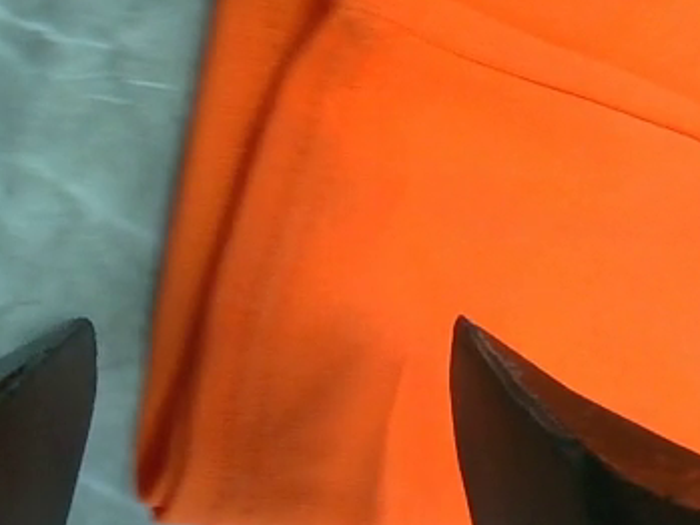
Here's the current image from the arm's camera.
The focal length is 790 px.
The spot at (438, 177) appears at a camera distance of 6.3 inches.
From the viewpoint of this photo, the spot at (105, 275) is 5.9 inches away.
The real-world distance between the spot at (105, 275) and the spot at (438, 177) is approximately 2.7 inches.
